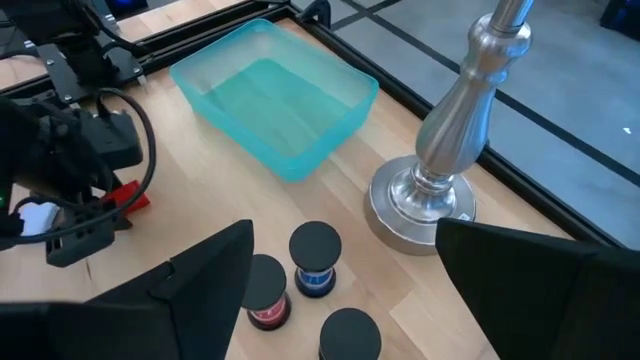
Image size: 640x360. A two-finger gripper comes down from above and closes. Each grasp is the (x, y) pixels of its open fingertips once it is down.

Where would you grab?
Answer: [[210, 135], [242, 118]]

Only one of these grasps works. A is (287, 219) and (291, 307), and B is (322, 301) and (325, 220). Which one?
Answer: B

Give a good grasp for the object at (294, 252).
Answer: [[311, 218], [322, 301]]

